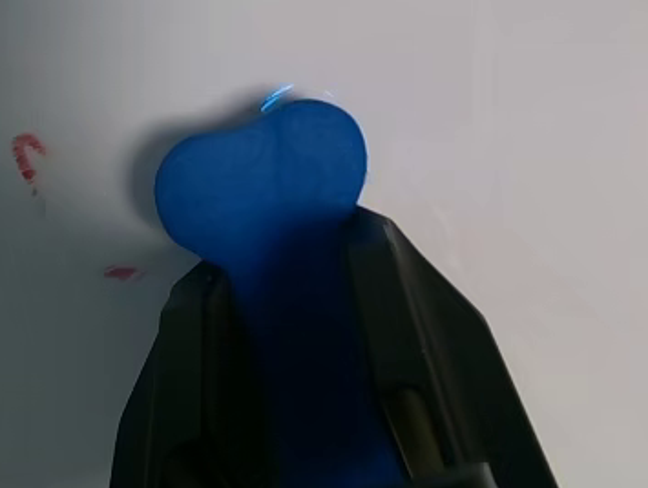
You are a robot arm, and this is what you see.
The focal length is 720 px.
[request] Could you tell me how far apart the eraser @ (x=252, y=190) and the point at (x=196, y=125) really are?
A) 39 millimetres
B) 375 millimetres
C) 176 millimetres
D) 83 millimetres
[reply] A) 39 millimetres
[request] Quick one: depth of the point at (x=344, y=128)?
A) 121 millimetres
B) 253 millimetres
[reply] A) 121 millimetres
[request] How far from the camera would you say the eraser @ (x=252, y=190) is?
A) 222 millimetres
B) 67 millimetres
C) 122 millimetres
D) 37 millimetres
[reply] C) 122 millimetres
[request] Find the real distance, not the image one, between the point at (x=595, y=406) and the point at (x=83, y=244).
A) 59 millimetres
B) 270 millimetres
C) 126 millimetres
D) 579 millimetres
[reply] C) 126 millimetres
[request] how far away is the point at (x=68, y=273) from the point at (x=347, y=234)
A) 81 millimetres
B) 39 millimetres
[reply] A) 81 millimetres
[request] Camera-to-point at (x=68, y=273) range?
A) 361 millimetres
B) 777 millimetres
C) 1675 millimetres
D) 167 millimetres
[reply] D) 167 millimetres
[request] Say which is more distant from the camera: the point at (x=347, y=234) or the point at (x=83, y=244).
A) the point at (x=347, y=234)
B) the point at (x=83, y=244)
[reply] B) the point at (x=83, y=244)
